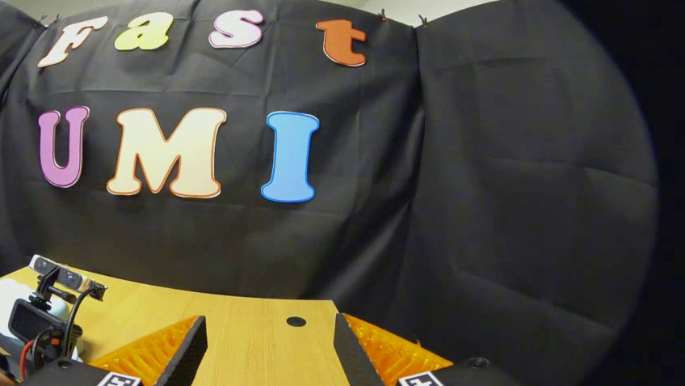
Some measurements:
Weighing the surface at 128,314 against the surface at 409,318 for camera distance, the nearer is the surface at 128,314.
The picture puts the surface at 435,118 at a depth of 930 mm.
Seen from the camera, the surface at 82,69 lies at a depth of 453 mm.
